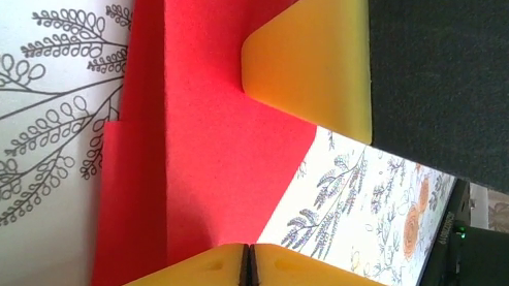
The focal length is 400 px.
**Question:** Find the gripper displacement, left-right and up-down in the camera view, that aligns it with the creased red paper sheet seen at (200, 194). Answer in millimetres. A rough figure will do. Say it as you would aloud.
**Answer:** Thirteen millimetres left; six millimetres up

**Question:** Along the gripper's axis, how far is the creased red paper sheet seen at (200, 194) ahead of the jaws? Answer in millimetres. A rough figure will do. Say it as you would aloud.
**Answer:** Seventeen millimetres

